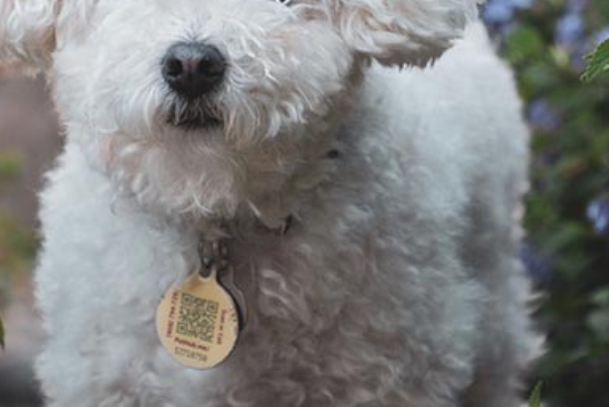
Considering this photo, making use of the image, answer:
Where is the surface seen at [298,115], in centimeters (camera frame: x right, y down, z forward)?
(-1, -12, 234)

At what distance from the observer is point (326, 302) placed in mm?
2524

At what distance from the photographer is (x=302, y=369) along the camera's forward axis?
2565 millimetres

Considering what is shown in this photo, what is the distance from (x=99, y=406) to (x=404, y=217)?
22.3 inches

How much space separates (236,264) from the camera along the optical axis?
101 inches

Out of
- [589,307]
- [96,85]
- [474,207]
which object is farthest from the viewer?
[589,307]

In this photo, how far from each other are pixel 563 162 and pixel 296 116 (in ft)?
5.43

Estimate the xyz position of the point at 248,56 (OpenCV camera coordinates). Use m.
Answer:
(-0.08, -0.20, 2.29)

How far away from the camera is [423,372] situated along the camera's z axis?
2619 mm

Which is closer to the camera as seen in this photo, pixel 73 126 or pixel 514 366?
pixel 73 126

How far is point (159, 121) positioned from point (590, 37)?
1881mm

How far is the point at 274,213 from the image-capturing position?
2.51 meters

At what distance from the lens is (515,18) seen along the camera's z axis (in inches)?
164

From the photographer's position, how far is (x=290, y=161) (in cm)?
242

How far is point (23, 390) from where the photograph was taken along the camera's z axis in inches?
184

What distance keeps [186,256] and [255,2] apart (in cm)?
43

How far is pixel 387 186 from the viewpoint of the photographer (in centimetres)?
260

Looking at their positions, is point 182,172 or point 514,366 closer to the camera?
point 182,172

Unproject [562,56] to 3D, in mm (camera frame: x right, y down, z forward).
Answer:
(594, -340, 3858)

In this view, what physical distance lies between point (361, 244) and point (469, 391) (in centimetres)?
64

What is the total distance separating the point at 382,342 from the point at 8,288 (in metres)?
2.78

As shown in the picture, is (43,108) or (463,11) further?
(43,108)

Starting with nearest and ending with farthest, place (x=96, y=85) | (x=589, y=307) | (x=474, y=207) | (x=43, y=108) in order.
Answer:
1. (x=96, y=85)
2. (x=474, y=207)
3. (x=589, y=307)
4. (x=43, y=108)
